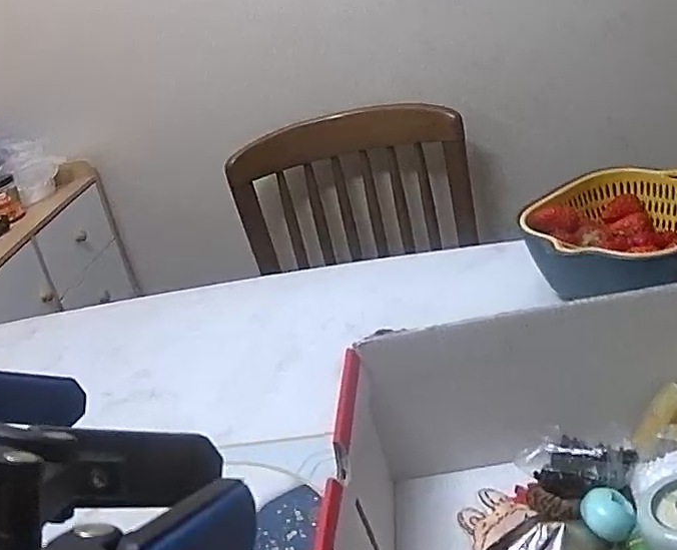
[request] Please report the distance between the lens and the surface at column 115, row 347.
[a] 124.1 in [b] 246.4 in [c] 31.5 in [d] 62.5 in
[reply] [c] 31.5 in
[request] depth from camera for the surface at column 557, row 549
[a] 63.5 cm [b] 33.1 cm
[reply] [b] 33.1 cm
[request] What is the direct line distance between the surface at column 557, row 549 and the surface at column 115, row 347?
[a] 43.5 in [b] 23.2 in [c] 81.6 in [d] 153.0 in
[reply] [b] 23.2 in
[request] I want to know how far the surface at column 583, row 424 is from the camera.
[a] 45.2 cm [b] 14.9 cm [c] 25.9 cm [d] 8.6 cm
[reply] [a] 45.2 cm
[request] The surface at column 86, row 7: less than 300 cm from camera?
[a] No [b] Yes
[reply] [b] Yes
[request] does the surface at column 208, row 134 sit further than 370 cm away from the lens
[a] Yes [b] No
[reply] [b] No
